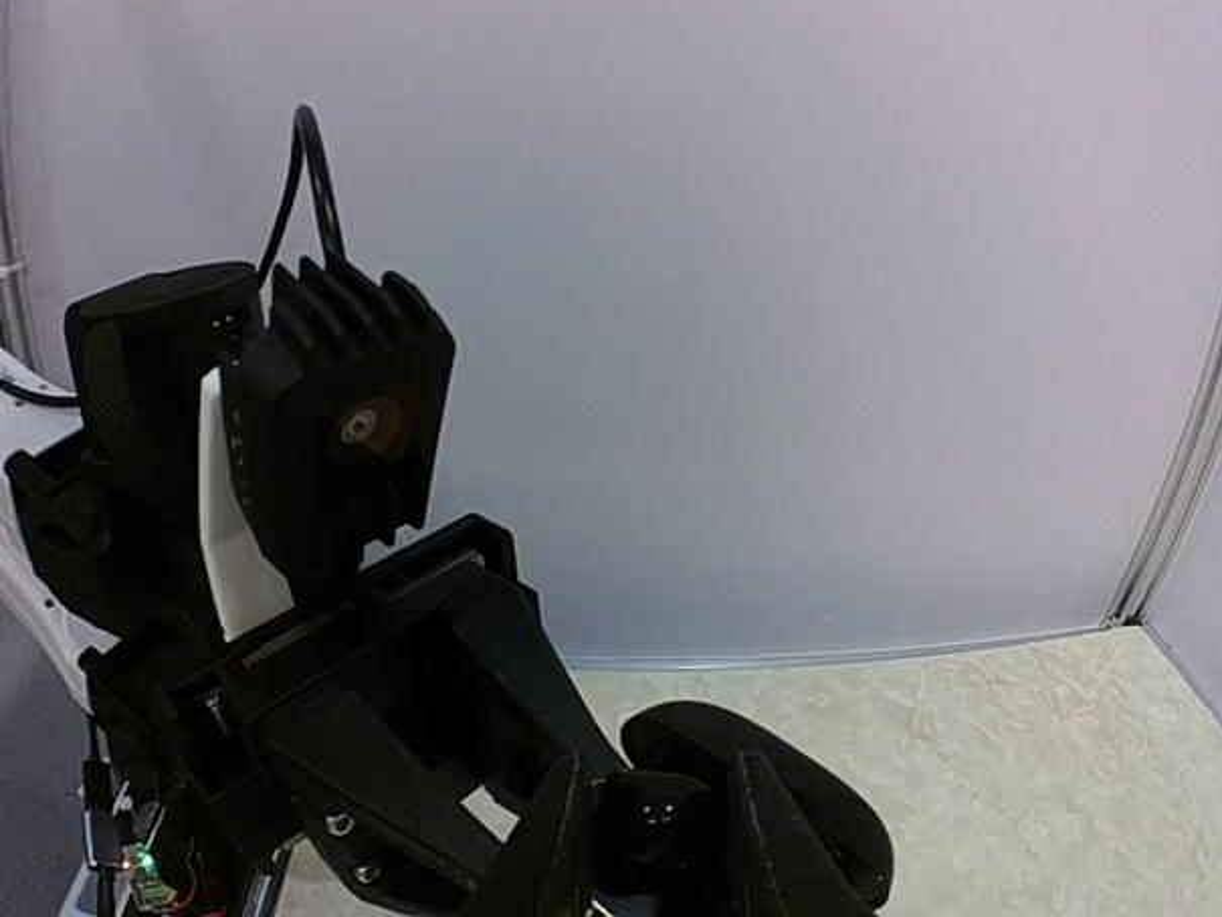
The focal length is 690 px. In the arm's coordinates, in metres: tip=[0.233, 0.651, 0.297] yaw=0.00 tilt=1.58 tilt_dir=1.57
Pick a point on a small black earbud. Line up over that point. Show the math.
Small black earbud: at (657, 821)
Going straight down, the gripper lands at: (657, 784)
Error right in the image ~ -0.001 m
Error up in the image ~ -0.011 m
Image right, in the arm's axes = (cos(yaw), sin(yaw)) = (cos(0.00), sin(0.00)) = (1.000, 0.000)
Image up, in the arm's axes = (-sin(yaw), cos(yaw)) = (0.000, 1.000)
Move = error right * image right + error up * image up = -0.001 * (1.000, 0.000) + (-0.011) * (0.000, 1.000) = (-0.001, -0.011) m
New position = tip + move = (0.233, 0.651) + (-0.001, -0.011) = (0.232, 0.640) m
Distance to move = sqrt((-0.001)**2 + (-0.011)**2) = 0.011 m
Lined up already (within 0.02 m)? 0.011 < 0.02, so yes
